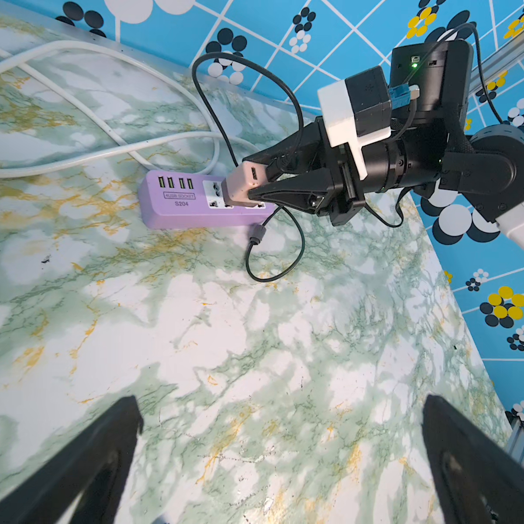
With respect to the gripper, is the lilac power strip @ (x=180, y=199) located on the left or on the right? Left
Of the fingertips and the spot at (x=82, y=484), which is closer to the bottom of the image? The spot at (x=82, y=484)
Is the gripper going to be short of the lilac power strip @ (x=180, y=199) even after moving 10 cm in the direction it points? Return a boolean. True
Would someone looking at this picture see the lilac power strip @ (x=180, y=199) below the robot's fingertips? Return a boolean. False
